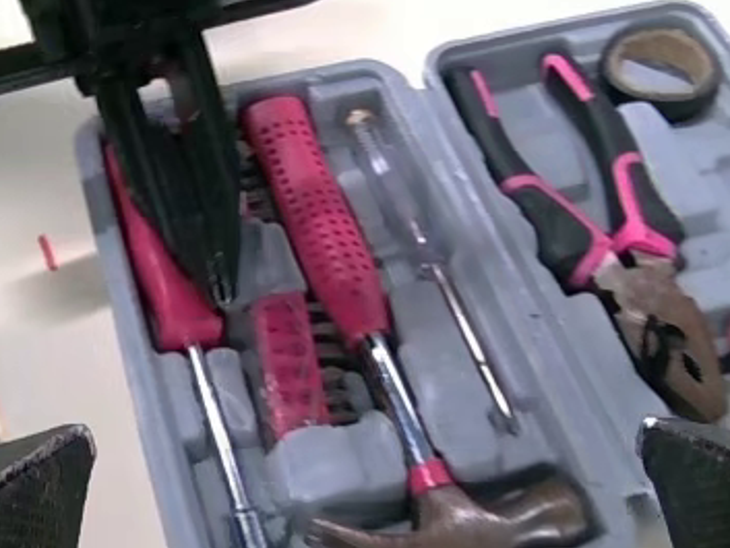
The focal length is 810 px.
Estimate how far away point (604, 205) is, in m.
0.27
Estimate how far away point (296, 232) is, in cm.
25.9
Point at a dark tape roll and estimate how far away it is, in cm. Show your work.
Location: (656, 63)
Edges: (607, 48), (718, 88)
Span in pixels = sqrt((718 - 607)^2 + (88 - 48)^2) = 118 px
Real span ≈ 4.2 cm
Distance = focal length * real span / span in pixels = 810 * 4.2 / 118 = 28.8 cm
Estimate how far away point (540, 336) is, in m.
0.24
